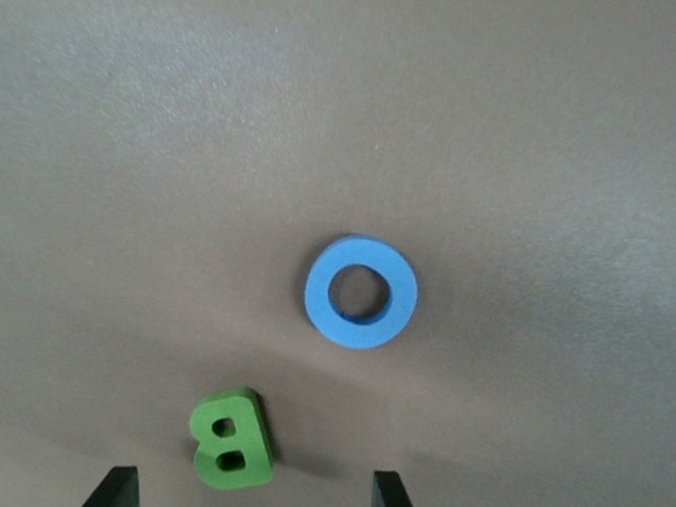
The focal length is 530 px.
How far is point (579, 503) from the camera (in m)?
0.173
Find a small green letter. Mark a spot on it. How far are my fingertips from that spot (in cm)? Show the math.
Where the fingertips would meet: pixel (254, 506), depth ≈ 16.4 cm
Small green letter: pixel (233, 456), depth ≈ 18.0 cm
Forward = object depth − fingertip depth = 18.0 − 16.4 = 1.6 cm
Right of the fingertips ≈ -0.8 cm
Down from the fingertips ≈ -1.1 cm
Distance = √(forward² + right² + down²) = √(1.6² + (-0.8)² + (-1.1)²) = 2.1 cm
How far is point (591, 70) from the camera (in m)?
0.145
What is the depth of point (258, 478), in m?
0.174
